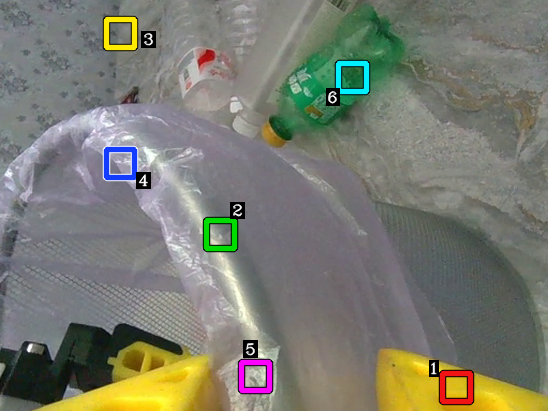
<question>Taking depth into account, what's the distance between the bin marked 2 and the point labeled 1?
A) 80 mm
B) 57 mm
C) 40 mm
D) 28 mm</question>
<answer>B</answer>
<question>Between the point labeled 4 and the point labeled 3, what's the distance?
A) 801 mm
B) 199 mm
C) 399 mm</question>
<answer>A</answer>
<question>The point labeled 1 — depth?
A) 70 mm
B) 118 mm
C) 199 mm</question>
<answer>A</answer>
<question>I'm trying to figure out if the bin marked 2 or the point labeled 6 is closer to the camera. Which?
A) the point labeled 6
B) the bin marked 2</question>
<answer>B</answer>
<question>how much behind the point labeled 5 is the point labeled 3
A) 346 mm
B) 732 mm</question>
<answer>B</answer>
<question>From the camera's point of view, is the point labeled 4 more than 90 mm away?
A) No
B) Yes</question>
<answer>B</answer>
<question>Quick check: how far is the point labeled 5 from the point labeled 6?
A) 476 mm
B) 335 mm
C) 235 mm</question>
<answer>B</answer>
